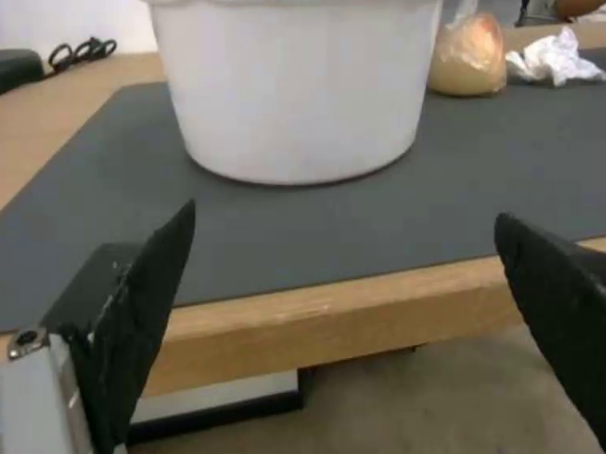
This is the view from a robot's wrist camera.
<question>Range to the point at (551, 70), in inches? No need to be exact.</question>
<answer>16 inches</answer>
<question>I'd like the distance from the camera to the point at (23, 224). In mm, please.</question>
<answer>240 millimeters</answer>
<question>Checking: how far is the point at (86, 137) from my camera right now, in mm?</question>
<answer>356 millimeters</answer>
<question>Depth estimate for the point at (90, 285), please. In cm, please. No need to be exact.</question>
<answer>9 centimeters</answer>
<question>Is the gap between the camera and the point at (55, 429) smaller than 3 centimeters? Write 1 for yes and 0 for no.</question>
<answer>0</answer>
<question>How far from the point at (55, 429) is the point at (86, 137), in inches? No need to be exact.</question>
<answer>13 inches</answer>
